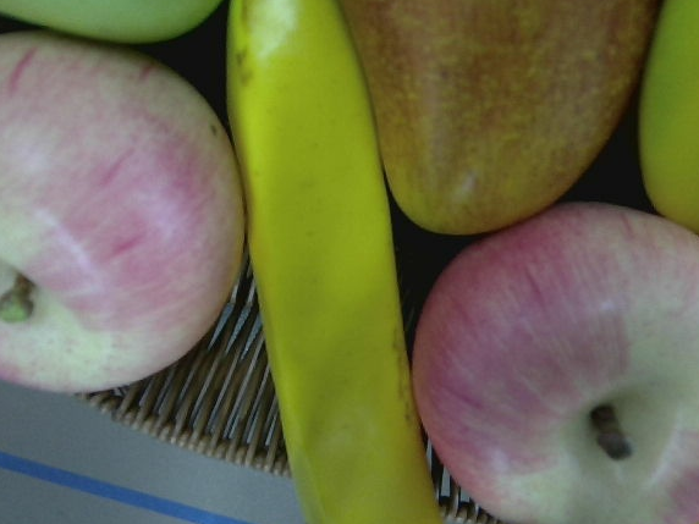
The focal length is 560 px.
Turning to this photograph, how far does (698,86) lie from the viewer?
10.2cm

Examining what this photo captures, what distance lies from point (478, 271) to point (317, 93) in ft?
0.171

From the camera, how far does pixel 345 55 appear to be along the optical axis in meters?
0.118

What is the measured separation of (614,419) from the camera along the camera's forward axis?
0.117 meters

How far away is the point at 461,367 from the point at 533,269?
0.026 metres

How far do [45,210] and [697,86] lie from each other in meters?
0.121

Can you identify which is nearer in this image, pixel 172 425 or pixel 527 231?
pixel 527 231

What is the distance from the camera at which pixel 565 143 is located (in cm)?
11.1

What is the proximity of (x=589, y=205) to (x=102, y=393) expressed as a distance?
14.9cm

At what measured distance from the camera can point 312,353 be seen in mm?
138

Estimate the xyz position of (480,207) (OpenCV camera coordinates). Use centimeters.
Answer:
(2.8, -1.2, 12.2)

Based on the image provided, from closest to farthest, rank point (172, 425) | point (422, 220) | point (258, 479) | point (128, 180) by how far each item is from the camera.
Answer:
point (128, 180)
point (422, 220)
point (172, 425)
point (258, 479)

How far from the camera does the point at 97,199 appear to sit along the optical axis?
10.6cm

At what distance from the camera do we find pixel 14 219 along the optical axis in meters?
0.104

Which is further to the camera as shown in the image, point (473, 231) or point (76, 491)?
point (76, 491)

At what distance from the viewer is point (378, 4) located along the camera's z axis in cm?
10.5

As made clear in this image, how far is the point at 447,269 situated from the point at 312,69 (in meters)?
0.056

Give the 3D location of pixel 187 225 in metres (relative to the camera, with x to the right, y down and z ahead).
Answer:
(-0.033, -0.007, 0.115)

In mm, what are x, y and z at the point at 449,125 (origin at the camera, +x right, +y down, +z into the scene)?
(20, -27, 111)

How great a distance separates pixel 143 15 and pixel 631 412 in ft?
0.414

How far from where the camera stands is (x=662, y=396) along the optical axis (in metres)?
0.113

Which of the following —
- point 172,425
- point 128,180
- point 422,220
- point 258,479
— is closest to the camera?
point 128,180
